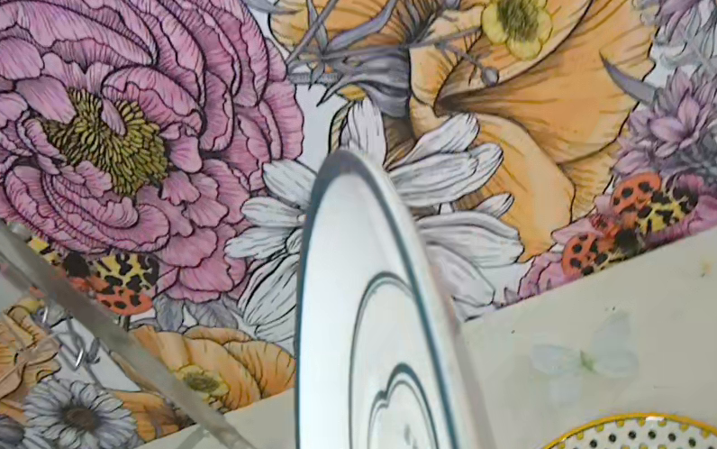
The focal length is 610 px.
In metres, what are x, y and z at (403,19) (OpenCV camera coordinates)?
(0.044, -0.154, 0.542)

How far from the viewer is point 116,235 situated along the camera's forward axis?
0.695m

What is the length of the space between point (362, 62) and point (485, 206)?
16.9 centimetres

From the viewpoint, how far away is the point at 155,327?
75.1cm

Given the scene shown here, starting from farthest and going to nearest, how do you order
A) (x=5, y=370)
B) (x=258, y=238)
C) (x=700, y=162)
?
1. (x=5, y=370)
2. (x=258, y=238)
3. (x=700, y=162)

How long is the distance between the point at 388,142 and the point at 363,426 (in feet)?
1.433

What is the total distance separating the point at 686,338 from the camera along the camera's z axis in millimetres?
481

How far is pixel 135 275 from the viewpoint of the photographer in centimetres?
71.7

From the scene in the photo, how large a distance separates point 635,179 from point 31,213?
58.6 cm

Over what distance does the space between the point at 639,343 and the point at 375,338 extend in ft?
1.390

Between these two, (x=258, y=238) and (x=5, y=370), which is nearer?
(x=258, y=238)

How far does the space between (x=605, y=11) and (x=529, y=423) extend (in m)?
0.336

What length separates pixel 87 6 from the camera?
585 mm

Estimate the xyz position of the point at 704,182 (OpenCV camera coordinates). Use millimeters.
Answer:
(351, -45, 570)

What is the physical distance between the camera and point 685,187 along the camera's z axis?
576mm

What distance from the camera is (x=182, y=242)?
2.260ft

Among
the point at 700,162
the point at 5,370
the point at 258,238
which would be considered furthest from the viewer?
the point at 5,370

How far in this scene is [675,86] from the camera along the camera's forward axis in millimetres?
531

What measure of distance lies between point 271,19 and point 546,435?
1.292 ft

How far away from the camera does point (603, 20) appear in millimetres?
514

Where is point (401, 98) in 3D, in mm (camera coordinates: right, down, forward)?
(44, -101, 577)
